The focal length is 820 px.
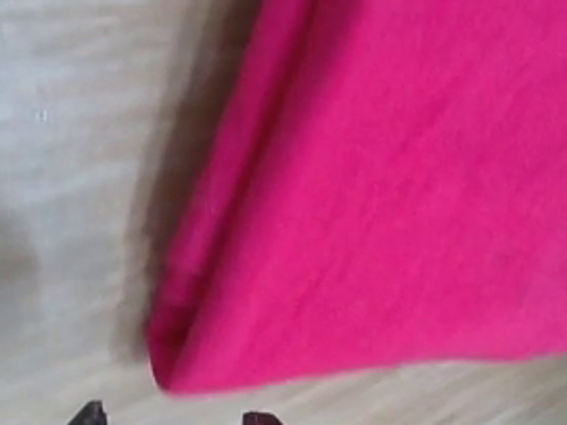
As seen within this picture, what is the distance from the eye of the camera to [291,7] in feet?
0.527

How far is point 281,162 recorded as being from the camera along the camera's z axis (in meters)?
0.165

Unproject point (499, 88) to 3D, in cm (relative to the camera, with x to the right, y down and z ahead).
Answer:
(4.9, -2.8, 20.2)

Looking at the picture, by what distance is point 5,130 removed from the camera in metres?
0.143

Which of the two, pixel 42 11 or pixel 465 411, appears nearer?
pixel 42 11

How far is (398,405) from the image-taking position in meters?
0.276

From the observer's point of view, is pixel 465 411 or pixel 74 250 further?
pixel 465 411

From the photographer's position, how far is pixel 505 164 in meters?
0.217

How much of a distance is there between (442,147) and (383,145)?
0.068 ft

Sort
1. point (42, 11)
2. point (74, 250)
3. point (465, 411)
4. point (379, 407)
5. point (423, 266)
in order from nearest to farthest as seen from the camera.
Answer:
point (42, 11)
point (74, 250)
point (423, 266)
point (379, 407)
point (465, 411)

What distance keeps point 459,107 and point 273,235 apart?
5.5cm

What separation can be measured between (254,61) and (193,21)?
0.014m

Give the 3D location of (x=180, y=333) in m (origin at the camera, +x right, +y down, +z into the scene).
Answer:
(-0.022, 0.026, 0.175)

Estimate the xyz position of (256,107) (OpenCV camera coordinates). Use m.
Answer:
(-0.006, -0.020, 0.164)

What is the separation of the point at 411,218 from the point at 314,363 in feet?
0.133

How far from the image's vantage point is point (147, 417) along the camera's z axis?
0.193 metres

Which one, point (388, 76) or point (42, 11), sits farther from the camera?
point (388, 76)

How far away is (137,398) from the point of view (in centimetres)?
18.9

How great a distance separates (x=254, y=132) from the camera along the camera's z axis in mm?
165

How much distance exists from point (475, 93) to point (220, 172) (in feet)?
0.214

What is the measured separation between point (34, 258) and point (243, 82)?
2.09 inches

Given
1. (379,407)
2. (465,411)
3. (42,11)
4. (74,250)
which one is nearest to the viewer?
(42,11)

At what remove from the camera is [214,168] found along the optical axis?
0.167 m
